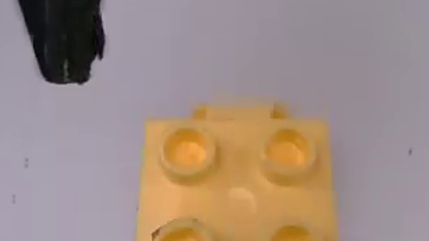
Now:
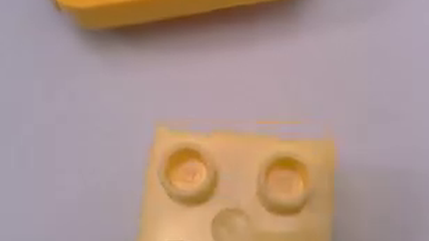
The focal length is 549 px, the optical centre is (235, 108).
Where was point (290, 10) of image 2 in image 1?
out of view
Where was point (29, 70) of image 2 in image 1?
out of view
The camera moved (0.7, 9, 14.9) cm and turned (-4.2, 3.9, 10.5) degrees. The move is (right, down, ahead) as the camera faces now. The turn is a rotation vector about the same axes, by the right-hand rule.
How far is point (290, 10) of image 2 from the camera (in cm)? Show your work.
Same point in image 1: out of view, so can't triangulate
Depth by eye: about 12.4 cm
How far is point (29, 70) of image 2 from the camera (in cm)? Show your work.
Same point in image 1: out of view, so can't triangulate
Depth by eye: about 12.2 cm
